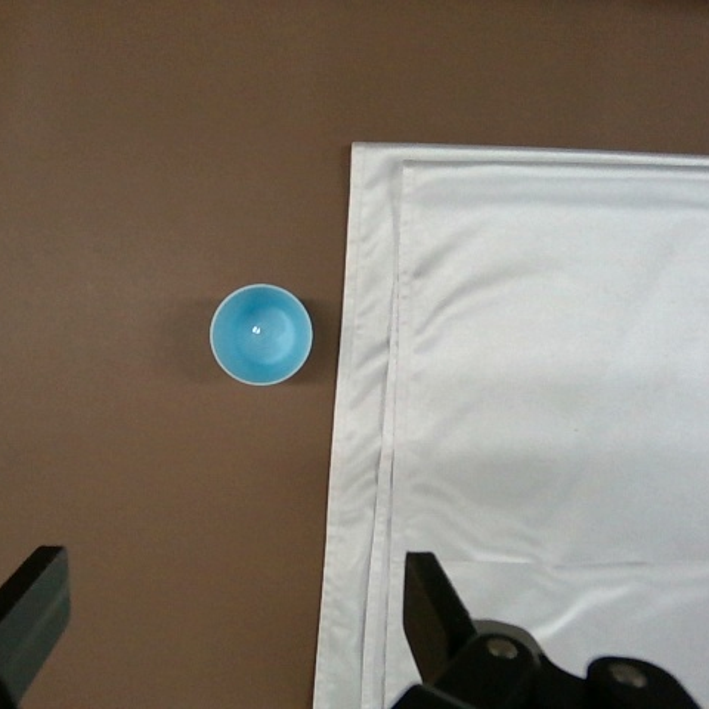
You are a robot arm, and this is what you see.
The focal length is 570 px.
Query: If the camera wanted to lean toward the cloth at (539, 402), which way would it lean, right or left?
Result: Right
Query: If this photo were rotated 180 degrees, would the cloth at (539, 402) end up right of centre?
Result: No
